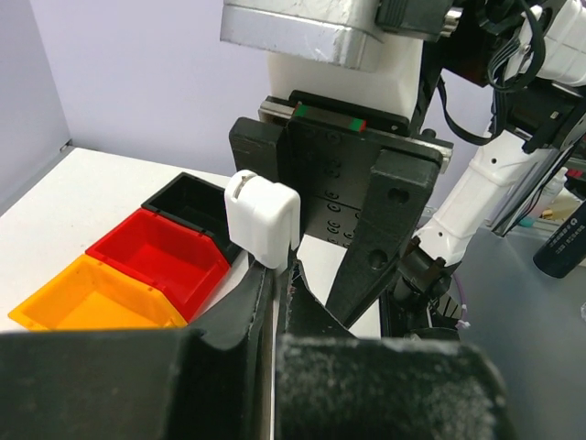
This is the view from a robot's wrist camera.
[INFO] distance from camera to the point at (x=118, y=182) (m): 0.76
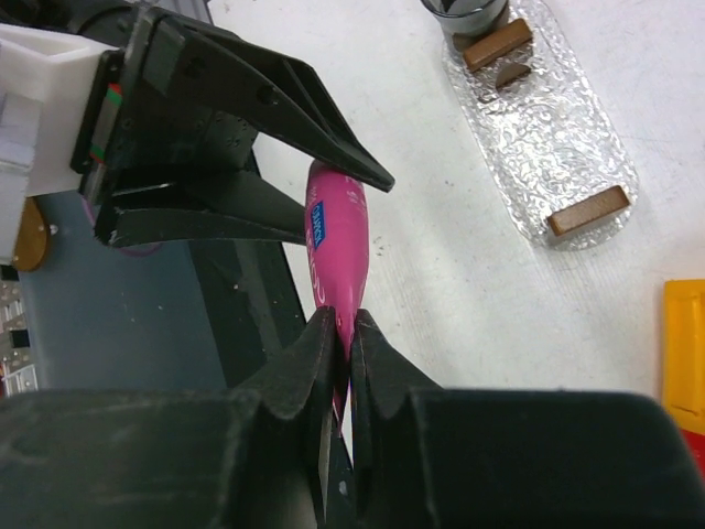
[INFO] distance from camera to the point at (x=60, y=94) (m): 0.14
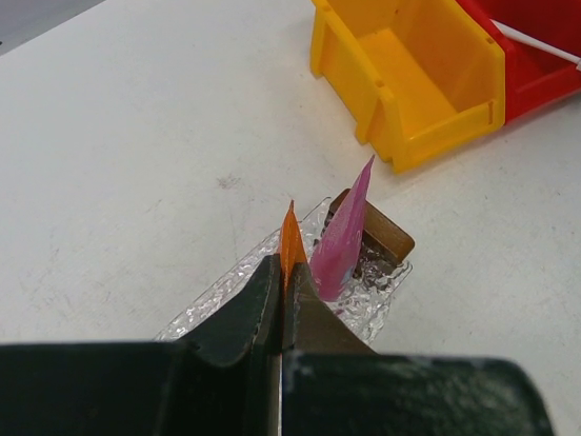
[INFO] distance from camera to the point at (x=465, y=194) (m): 0.37
